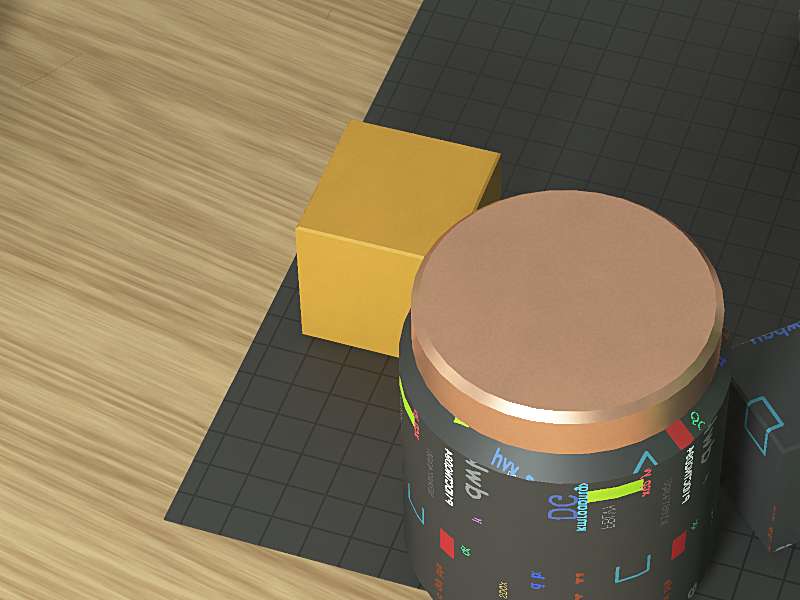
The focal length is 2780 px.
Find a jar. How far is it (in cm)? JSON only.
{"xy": [563, 404], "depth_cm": 63.6}
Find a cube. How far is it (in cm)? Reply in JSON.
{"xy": [382, 228], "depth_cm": 74.4}
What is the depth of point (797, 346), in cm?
71.5
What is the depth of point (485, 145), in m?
0.826
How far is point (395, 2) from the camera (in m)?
0.870
